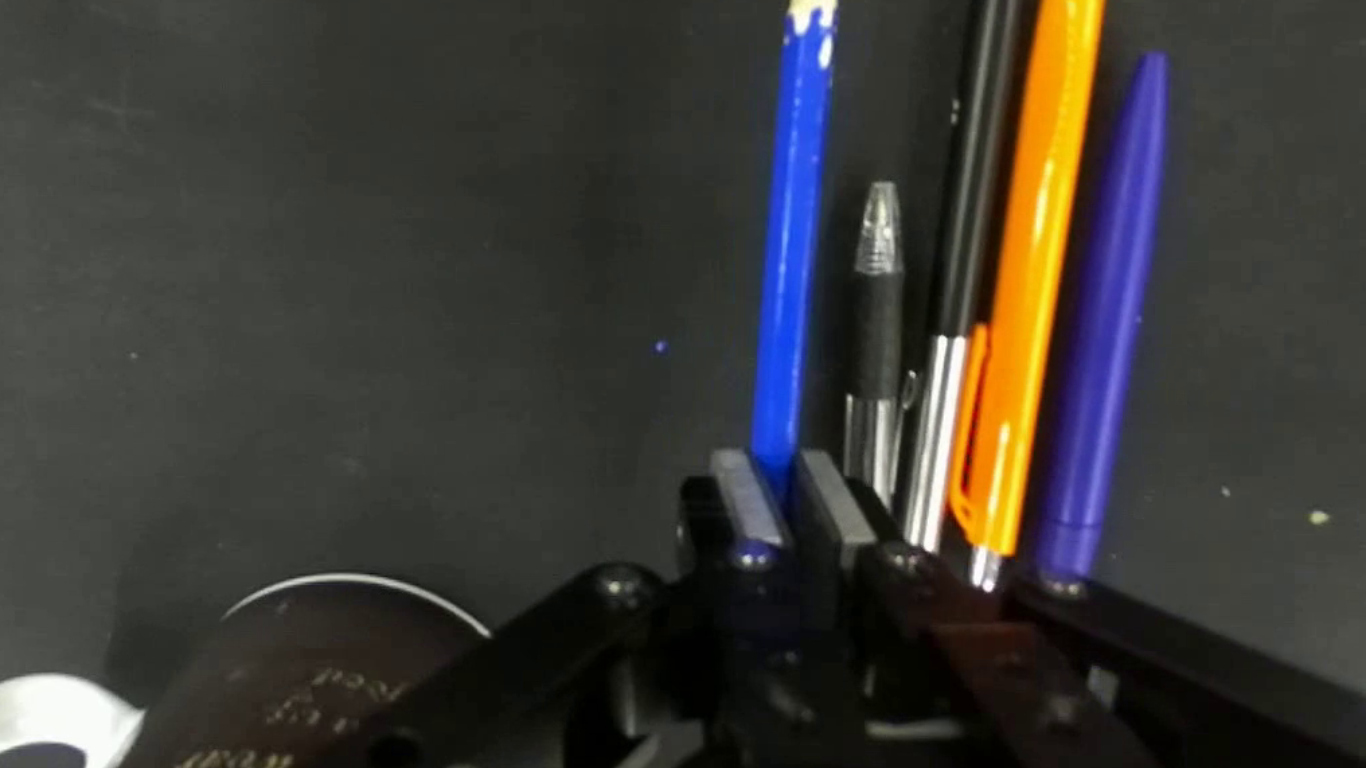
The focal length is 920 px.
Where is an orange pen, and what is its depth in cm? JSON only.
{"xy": [1037, 254], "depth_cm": 16.8}
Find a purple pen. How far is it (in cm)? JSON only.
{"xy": [1111, 308], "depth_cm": 17.1}
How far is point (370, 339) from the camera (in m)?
0.19
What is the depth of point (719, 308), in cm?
18.3
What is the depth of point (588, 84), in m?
0.17
